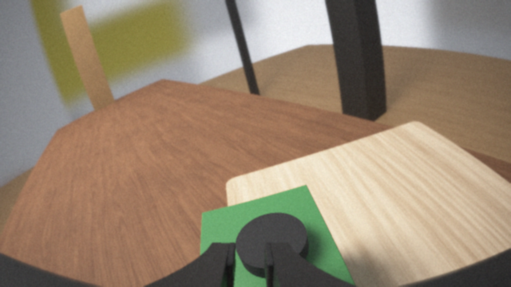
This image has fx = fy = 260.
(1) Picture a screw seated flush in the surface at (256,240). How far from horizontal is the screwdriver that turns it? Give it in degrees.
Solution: 90°.
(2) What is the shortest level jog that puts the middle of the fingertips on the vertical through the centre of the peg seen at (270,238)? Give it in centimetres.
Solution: 2 centimetres.
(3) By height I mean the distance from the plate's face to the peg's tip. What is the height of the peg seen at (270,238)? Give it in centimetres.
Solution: 1 centimetre.
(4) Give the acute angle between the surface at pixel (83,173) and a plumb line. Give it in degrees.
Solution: 90°.
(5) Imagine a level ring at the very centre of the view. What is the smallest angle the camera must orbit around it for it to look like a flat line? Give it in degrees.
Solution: 27°.
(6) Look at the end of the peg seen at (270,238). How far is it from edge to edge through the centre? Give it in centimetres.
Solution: 3 centimetres.
